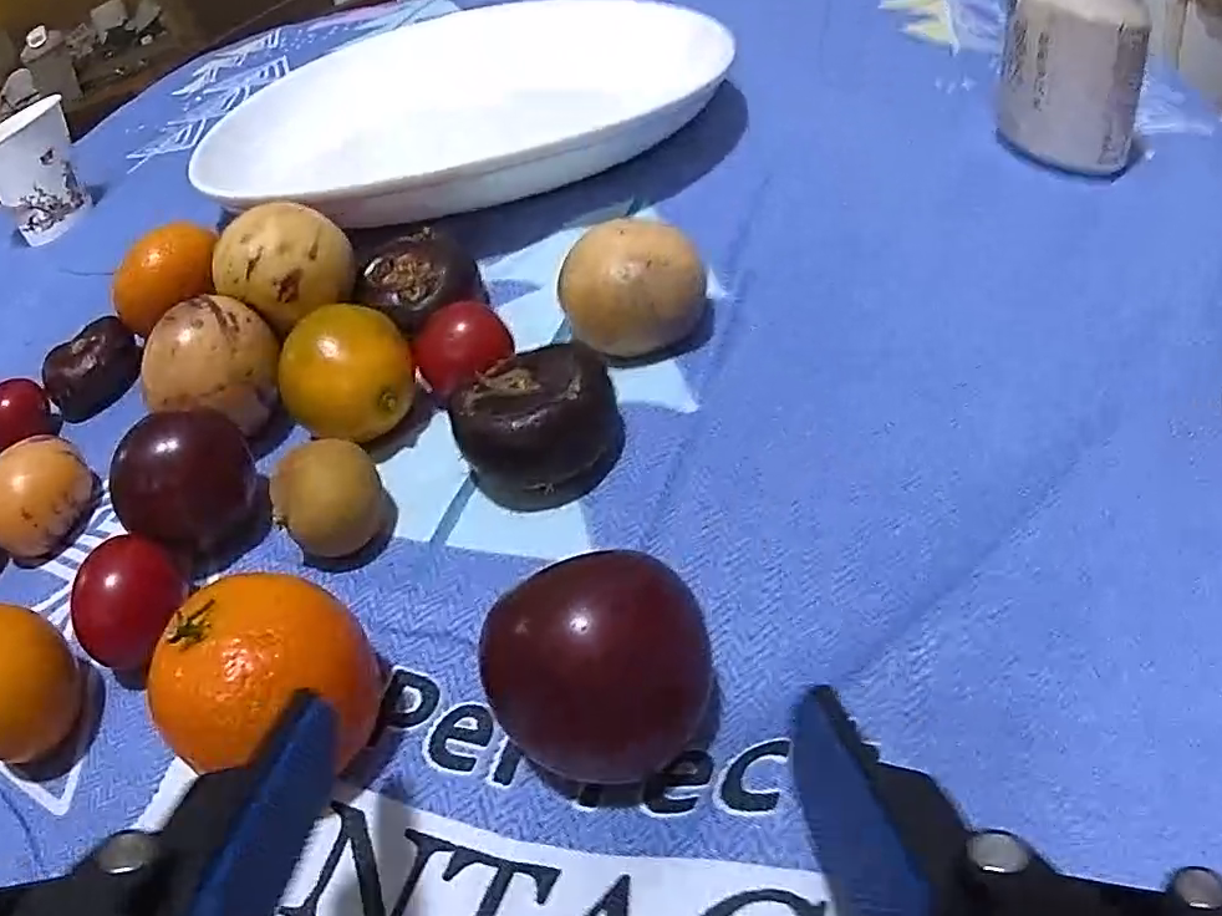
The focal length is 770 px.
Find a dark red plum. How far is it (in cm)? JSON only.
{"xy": [595, 661], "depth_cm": 11.6}
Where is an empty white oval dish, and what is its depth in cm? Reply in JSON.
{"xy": [464, 101], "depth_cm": 36.1}
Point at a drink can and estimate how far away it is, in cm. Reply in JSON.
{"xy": [1074, 64], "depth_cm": 21.6}
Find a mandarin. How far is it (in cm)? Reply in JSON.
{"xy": [259, 673], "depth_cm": 12.3}
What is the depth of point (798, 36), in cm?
37.9
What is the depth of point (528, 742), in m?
0.124
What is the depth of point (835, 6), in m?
0.412
